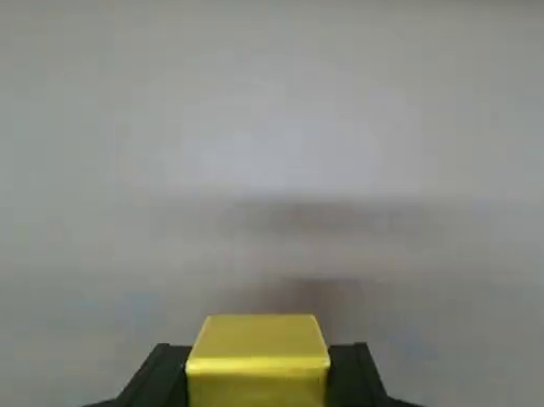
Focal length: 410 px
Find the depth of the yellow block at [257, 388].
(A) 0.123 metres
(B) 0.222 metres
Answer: (A) 0.123 metres
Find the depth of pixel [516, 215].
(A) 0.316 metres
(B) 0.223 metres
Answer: (A) 0.316 metres
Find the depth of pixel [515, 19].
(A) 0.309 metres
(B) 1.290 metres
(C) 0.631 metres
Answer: (A) 0.309 metres
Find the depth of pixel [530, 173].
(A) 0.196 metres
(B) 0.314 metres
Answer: (B) 0.314 metres
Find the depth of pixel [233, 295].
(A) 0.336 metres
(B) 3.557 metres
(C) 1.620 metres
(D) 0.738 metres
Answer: (A) 0.336 metres
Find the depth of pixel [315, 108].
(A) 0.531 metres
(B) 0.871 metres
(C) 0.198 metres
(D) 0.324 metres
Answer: (D) 0.324 metres
